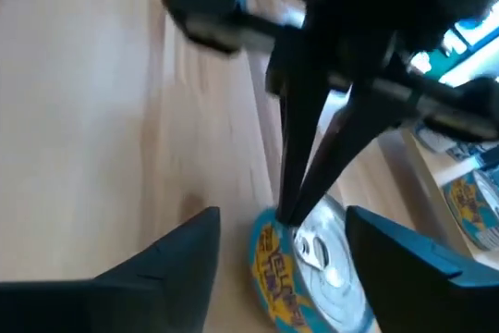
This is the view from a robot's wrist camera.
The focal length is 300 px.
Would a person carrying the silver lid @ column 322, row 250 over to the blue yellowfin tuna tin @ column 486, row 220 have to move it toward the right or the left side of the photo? right
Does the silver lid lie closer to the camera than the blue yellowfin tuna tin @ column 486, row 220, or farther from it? closer
